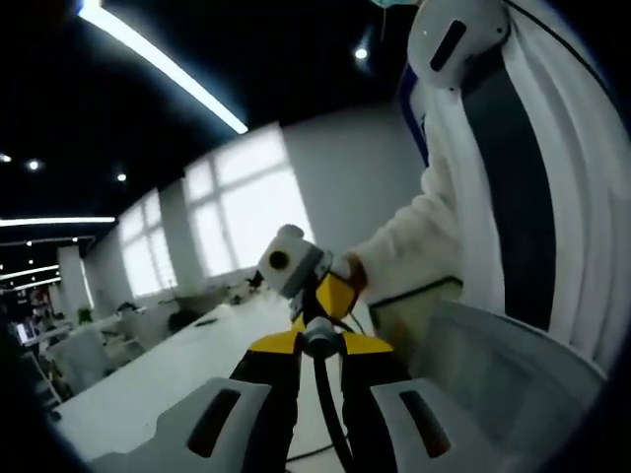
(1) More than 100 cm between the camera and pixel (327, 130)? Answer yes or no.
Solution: yes
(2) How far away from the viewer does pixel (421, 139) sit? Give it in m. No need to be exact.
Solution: ~2.02 m
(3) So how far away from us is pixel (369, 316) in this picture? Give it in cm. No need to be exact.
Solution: ~73 cm
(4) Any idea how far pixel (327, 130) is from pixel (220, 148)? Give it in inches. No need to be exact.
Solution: ~59 in
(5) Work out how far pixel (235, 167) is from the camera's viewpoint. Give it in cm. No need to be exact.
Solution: ~249 cm
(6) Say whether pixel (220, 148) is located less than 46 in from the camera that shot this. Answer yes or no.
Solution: no
